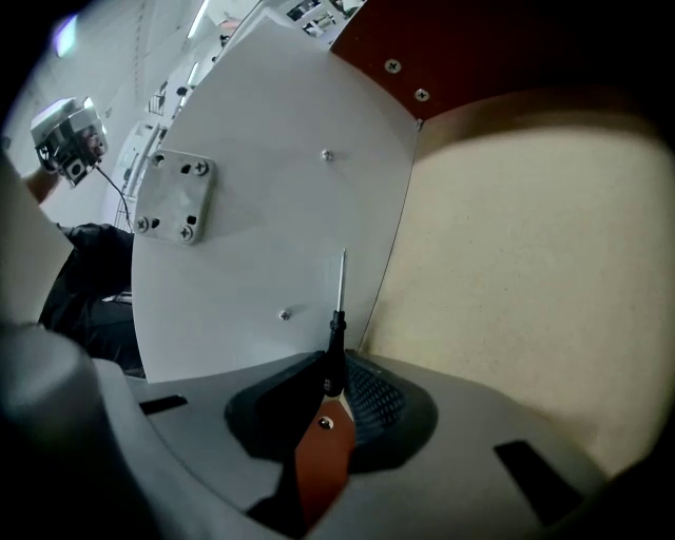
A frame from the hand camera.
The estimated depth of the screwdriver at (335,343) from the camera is 0.10 m.
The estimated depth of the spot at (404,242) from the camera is 0.11 m.
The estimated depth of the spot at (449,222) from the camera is 0.08 m.
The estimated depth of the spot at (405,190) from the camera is 0.11 m.
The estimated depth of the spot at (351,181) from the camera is 0.09 m.
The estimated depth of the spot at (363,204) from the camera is 0.10 m.
